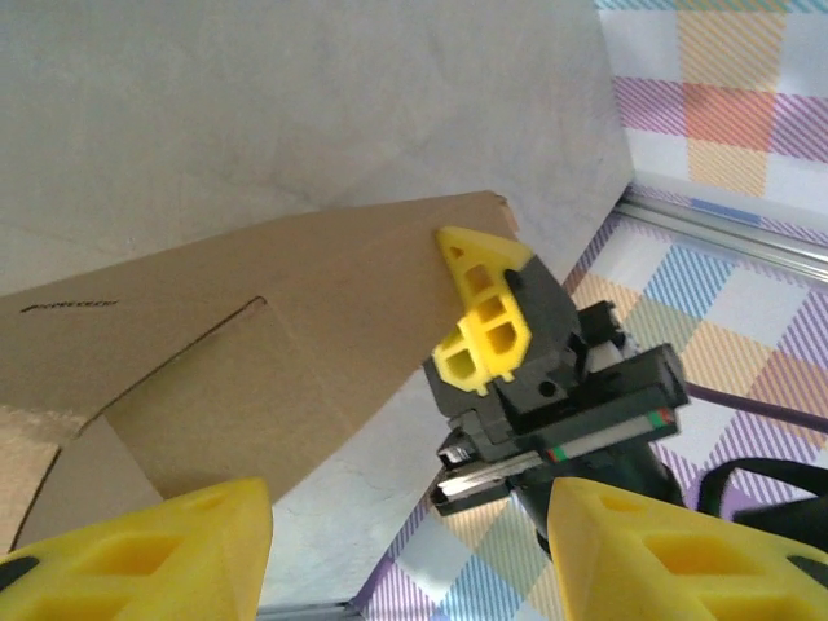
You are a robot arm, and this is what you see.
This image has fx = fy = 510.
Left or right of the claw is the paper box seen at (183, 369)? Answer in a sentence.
The side of the gripper that the paper box is on is the left.
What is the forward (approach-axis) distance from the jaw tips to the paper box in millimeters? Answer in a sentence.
In the gripper's forward direction, the gap from the tips to the paper box measures 19mm.
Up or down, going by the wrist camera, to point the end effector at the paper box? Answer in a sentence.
For pointing at the paper box, the required shift in the wrist image is up.
